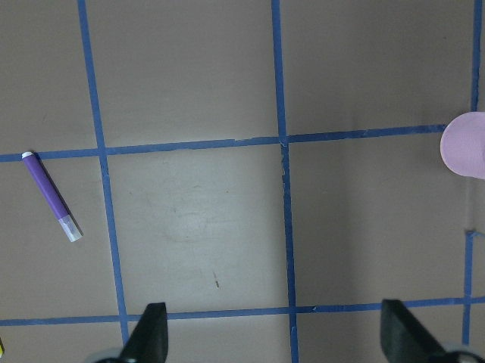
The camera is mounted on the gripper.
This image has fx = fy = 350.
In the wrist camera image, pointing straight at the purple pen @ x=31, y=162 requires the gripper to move up.
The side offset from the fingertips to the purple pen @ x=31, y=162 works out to 29.8 centimetres left.
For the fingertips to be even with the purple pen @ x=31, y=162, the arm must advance 31.1 centimetres.
